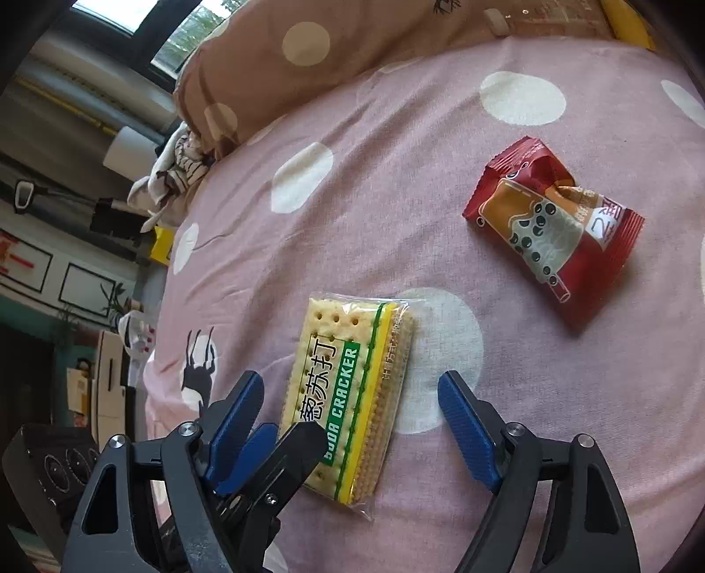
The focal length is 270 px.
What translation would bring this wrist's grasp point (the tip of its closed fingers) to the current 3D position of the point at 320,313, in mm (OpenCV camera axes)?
(-17, -30, 10)

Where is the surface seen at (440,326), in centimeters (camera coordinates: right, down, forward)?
(4.2, 1.2, 12.1)

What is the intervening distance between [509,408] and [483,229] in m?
0.084

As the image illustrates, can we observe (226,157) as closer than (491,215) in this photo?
No

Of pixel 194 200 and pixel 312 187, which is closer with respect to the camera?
pixel 312 187

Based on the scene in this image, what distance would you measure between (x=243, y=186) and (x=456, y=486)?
31.8cm

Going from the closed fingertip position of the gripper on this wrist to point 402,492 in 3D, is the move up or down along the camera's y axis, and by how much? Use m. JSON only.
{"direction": "down", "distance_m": 0.054}

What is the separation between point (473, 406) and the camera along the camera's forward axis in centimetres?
8.5

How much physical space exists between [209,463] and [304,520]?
4.12 inches

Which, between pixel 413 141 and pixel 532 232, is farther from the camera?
pixel 413 141

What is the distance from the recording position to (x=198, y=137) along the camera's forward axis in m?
0.366

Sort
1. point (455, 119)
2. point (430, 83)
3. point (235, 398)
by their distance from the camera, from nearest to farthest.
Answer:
point (235, 398)
point (455, 119)
point (430, 83)

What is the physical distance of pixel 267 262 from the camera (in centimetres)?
18.5

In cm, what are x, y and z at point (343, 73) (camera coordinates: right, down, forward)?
(-1.0, -30.1, 26.5)

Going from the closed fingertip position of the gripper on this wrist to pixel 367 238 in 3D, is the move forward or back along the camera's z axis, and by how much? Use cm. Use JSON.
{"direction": "forward", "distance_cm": 2.7}

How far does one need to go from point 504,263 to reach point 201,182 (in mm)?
473

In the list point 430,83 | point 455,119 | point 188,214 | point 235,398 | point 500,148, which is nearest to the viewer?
point 235,398

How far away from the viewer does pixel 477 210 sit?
11.5 centimetres

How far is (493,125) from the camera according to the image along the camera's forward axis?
0.422 feet

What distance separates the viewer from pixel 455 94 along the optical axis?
0.149 meters

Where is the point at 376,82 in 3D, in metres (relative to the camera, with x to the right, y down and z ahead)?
(0.026, -0.222, 0.208)

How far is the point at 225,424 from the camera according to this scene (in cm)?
7.7

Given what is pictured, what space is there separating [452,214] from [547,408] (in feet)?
0.346

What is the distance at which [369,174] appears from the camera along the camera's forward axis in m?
0.169

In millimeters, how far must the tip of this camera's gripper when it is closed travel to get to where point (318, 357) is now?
19

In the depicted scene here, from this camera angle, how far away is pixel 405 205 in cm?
14.9

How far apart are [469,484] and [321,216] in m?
0.178
